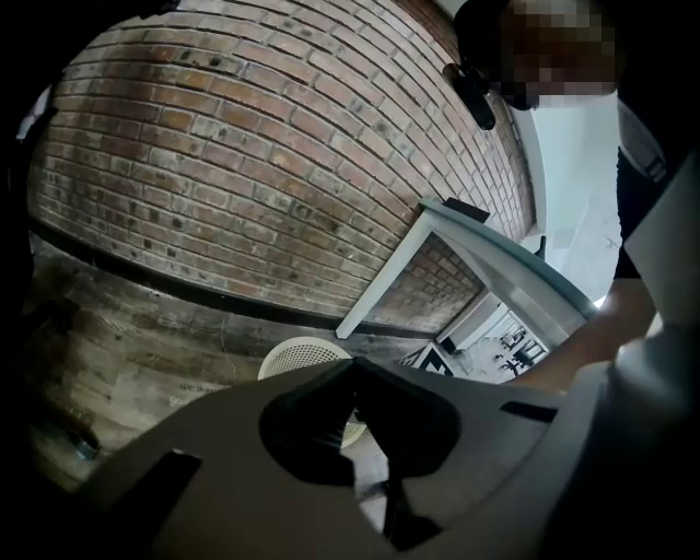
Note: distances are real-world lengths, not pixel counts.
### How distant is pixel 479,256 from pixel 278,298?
I'd say 703 mm.

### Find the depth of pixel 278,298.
636 mm from the camera.

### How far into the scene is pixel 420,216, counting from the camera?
Its depth is about 581 mm.

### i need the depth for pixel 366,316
That's 891 mm.

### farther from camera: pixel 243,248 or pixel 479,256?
Pixel 243,248 is the more distant one.

